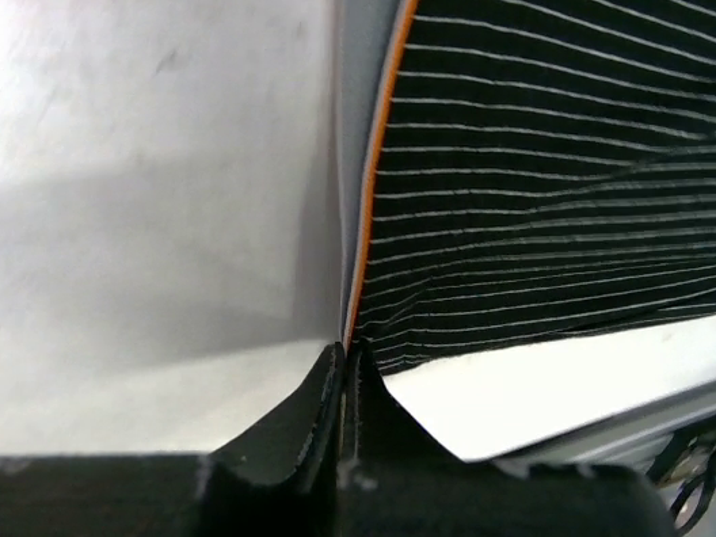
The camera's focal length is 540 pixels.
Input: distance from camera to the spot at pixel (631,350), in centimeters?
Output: It's about 23.2 centimeters away.
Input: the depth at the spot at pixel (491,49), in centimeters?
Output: 12.4 centimeters or so.
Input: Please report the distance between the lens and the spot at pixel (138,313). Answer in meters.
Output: Close to 0.130 meters.
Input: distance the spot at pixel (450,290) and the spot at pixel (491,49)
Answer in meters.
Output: That's roughly 0.073 meters.
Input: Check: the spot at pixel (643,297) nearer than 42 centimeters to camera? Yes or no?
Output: yes
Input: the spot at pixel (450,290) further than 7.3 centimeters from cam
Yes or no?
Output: yes
